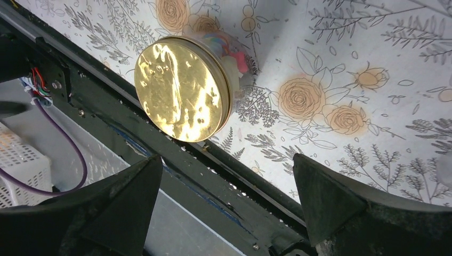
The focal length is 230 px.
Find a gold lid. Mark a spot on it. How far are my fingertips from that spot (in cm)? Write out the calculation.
Where the fingertips would meet: at (226, 159), depth ≈ 14.9 cm
Gold lid: at (181, 84), depth ≈ 16.8 cm
Forward = object depth - fingertip depth = 16.8 - 14.9 = 1.9 cm
Right of the fingertips ≈ -3.3 cm
Down from the fingertips ≈ -5.2 cm
Total distance = sqrt(forward^2 + right^2 + down^2) = sqrt(1.9^2 + (-3.3)^2 + (-5.2)^2) = 6.4 cm
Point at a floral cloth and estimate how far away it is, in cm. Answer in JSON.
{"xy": [346, 104], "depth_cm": 18.7}
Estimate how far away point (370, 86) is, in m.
0.173
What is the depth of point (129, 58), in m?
0.277
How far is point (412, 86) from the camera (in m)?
0.160
